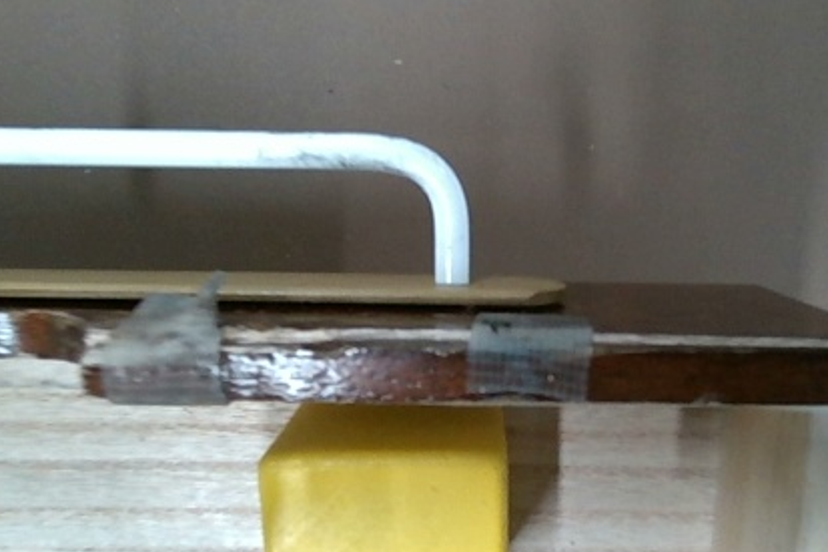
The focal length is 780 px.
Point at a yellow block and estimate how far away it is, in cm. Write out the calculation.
Pixel: (385, 500)
Edge pixels: (265, 539), (506, 539)
Apparent size = 506 - 265 = 241 px
Physical size ≈ 5.0 cm
Distance = focal length × physical size / apparent size = 780 × 5.0 / 241 = 16.2 cm
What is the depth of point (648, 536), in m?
0.210
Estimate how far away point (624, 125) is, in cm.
29.9
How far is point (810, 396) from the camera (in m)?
0.131
